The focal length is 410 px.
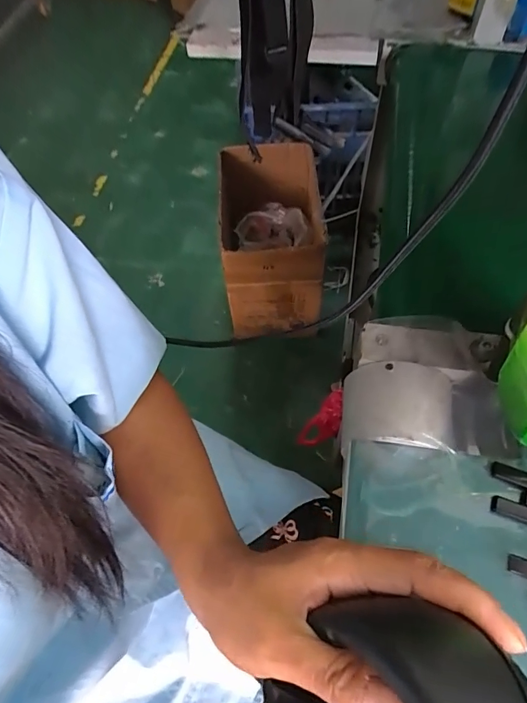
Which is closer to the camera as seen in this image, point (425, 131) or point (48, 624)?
point (48, 624)

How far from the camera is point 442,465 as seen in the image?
301 mm

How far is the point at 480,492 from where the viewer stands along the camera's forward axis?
29.1cm

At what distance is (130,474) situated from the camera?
0.260 meters

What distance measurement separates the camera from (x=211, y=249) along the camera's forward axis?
1.396m

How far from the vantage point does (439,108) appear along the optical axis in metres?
0.765

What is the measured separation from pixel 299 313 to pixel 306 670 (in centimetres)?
106.5

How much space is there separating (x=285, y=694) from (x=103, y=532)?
0.132m

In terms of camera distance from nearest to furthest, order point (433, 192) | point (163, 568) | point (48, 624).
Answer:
point (48, 624), point (163, 568), point (433, 192)

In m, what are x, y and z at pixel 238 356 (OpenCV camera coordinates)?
(-0.072, 0.015, 1.209)

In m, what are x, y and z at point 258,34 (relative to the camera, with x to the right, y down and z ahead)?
(-0.006, -0.355, 0.481)

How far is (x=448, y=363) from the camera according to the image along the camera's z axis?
35.4 centimetres

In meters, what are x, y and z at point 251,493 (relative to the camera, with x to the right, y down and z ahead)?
(-0.013, 0.159, 0.456)

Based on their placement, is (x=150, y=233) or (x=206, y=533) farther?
(x=150, y=233)

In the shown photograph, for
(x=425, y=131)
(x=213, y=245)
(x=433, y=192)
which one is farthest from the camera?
(x=213, y=245)

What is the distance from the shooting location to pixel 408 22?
63.8 cm

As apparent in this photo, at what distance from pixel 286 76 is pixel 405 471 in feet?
1.562

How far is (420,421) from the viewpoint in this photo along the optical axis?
31.8 cm

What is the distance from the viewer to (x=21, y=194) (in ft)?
0.610

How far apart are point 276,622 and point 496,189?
4.197 feet

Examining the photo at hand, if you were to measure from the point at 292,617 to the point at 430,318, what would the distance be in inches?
10.25

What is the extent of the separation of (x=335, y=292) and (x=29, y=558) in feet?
4.187

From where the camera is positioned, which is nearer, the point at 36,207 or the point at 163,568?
the point at 36,207
